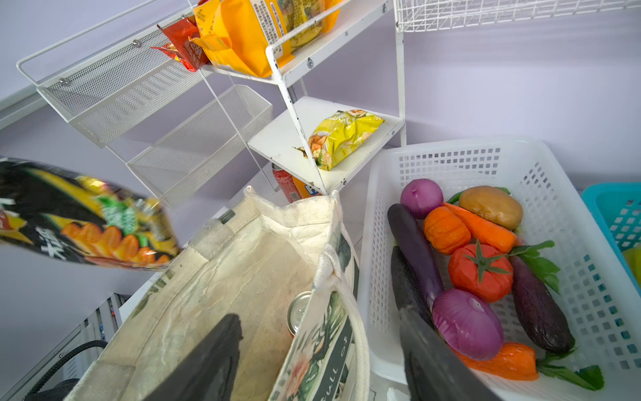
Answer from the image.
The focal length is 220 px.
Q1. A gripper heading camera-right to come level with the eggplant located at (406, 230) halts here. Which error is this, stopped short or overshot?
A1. Stopped short

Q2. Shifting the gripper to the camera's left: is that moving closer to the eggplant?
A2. No

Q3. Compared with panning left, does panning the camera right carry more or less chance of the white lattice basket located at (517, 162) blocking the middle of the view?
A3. More

